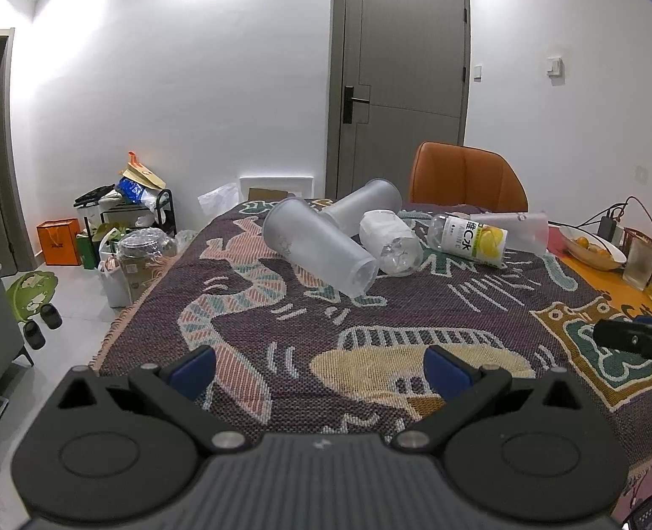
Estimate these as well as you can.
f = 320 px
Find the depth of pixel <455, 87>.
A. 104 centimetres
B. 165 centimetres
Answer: B
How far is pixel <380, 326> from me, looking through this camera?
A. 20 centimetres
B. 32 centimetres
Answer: B
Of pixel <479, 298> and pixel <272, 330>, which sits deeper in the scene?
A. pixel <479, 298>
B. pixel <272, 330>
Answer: A
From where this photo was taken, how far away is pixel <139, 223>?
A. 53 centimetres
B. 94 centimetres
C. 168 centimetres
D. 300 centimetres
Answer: C
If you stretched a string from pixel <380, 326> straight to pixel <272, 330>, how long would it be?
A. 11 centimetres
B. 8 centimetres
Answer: A
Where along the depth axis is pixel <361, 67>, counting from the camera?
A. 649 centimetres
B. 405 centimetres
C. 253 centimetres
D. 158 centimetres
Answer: D
